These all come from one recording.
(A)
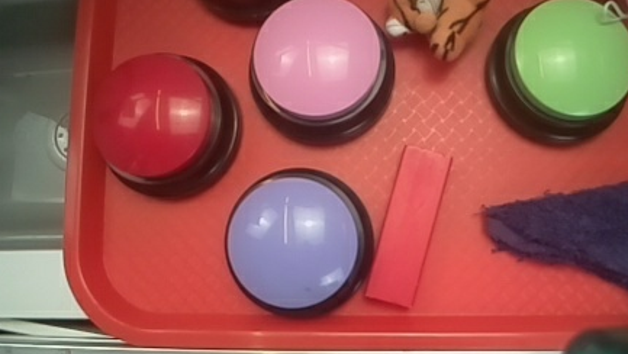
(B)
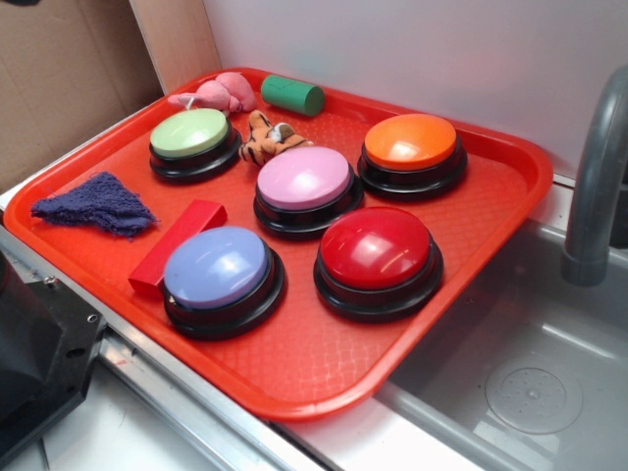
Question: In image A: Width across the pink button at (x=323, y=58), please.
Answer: Around 8 centimetres across.

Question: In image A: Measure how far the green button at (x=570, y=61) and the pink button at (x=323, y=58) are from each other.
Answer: That's roughly 14 centimetres.

